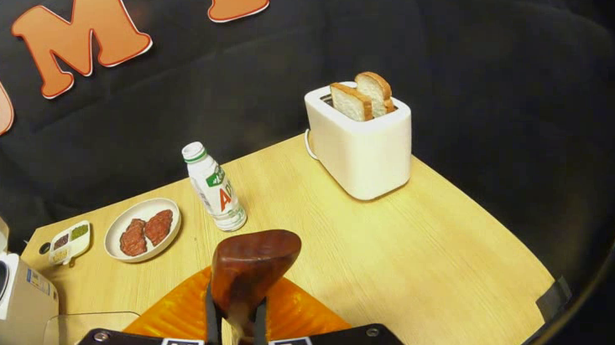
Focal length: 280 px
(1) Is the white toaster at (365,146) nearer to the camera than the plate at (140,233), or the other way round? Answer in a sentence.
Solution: Of the white toaster at (365,146) and the plate at (140,233), the one nearer the lens is the white toaster.
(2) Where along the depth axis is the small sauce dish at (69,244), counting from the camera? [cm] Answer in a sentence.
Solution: The z-distance from the camera to the small sauce dish at (69,244) is 48.1 cm.
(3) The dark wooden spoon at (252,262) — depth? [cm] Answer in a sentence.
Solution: The camera is separated from the dark wooden spoon at (252,262) by 8.8 cm.
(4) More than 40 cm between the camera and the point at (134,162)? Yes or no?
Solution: yes
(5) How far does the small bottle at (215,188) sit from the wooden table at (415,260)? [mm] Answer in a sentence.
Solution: The vector from the wooden table at (415,260) to the small bottle at (215,188) has a length of 331 mm.
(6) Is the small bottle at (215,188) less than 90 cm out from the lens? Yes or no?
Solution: yes
